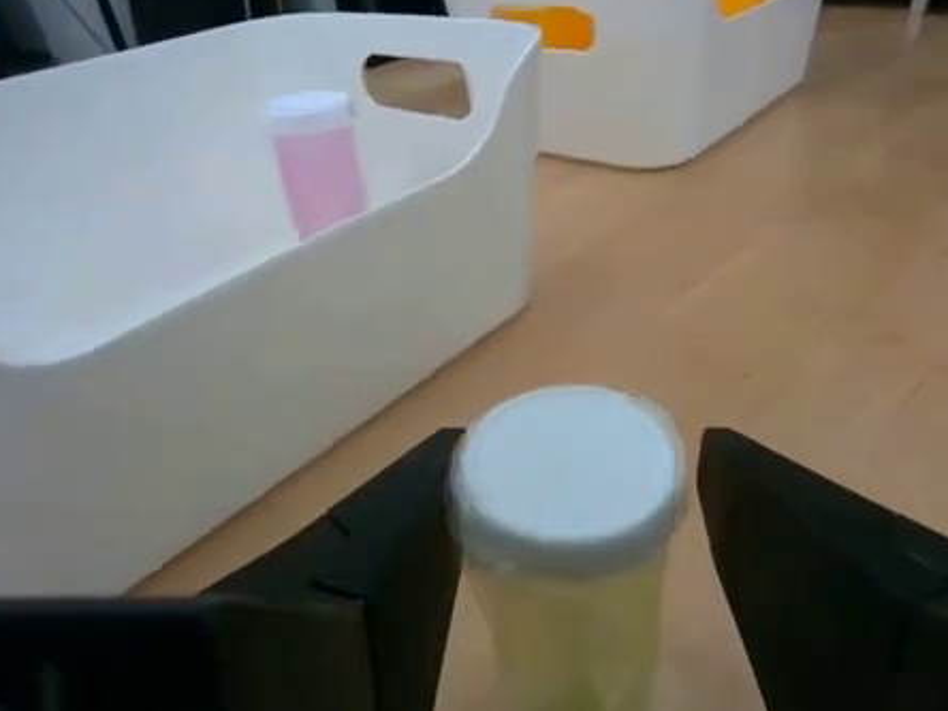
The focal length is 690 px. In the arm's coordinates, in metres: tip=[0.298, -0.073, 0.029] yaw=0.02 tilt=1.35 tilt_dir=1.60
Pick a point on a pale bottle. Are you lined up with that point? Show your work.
Pale bottle: at (566, 515)
Where the gripper would land if lowered straight down: (566, 616)
Gap right in the picture: about -0.004 m
Gap up in the picture: about -0.028 m (as if seen from straight overhead; perspective puts the point's pixel above the landing spot)
Picture right, in the arm's axes = (cos(yaw), sin(yaw)) = (cos(0.02), sin(0.02)) = (1.000, 0.020)
Picture up, in the arm's axes = (-sin(yaw), cos(yaw)) = (-0.020, 1.000)
Move = gap right * picture right + gap up * picture up = -0.004 * (1.000, 0.020) + (-0.028) * (-0.020, 1.000) = (-0.003, -0.028) m
New position = tip + move = (0.298, -0.073) + (-0.003, -0.028) = (0.295, -0.101) m
Length of the move = sqrt((-0.003)^2 + (-0.028)^2) = 0.028 m
Lined up (within 0.02 m)? 0.028 >= 0.02, so no
